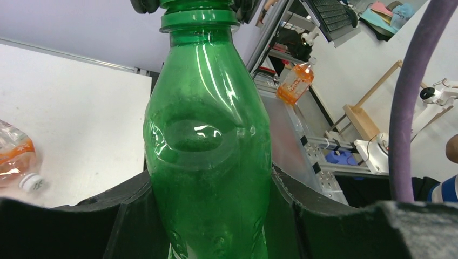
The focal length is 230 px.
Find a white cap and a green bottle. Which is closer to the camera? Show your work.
White cap: pixel (32, 182), depth: about 39.6 cm
Green bottle: pixel (207, 133), depth: about 8.3 cm
Compare the depths: 8.3 < 39.6
Closer to the camera: green bottle
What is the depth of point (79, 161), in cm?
49.7
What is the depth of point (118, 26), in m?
0.705
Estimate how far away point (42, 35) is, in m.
0.689
